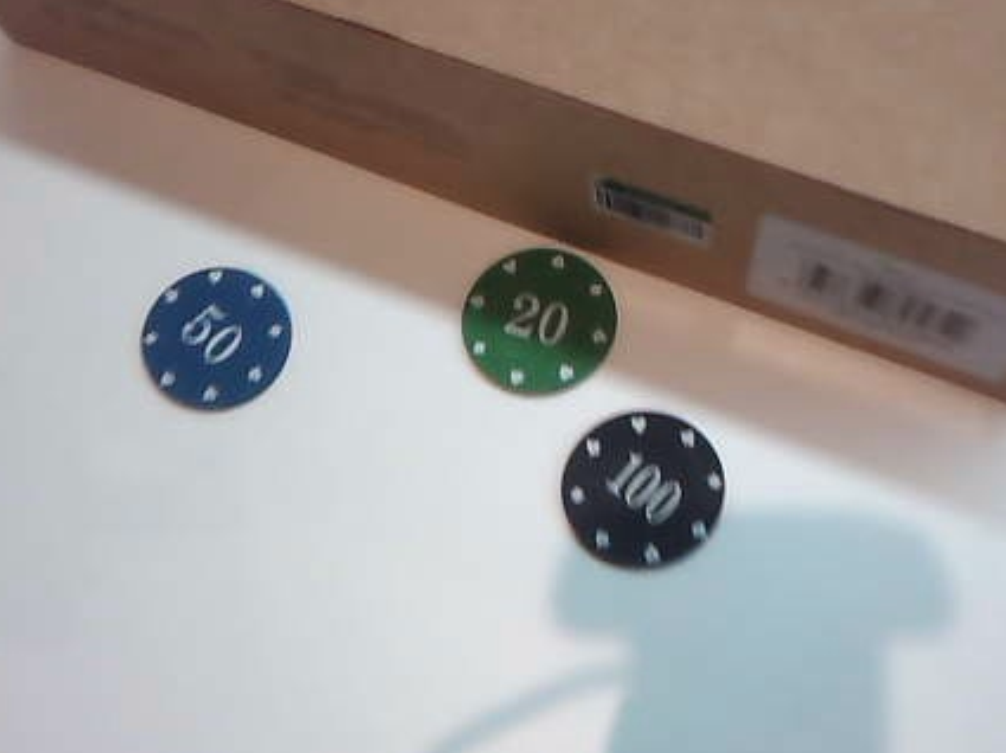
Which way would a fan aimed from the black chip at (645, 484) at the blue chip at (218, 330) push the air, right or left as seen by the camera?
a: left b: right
a
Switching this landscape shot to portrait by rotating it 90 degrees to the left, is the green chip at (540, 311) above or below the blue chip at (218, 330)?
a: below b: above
b
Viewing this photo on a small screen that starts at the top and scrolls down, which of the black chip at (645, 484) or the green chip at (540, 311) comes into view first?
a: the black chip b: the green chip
b
